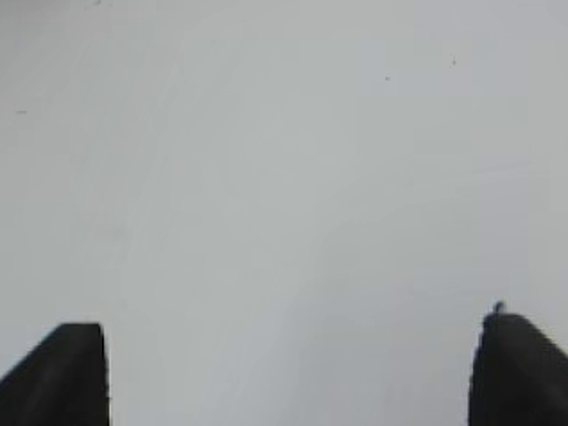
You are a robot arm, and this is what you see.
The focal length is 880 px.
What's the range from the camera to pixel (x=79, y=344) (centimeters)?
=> Roughly 10.7 centimeters
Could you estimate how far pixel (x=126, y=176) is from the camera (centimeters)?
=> Roughly 39.1 centimeters
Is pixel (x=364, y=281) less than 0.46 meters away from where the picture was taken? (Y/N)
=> Y
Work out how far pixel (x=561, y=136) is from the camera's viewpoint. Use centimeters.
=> Roughly 40.8 centimeters
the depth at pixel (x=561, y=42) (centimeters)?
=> Roughly 43.6 centimeters
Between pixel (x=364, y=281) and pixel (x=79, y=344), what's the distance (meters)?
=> Roughly 0.269 meters
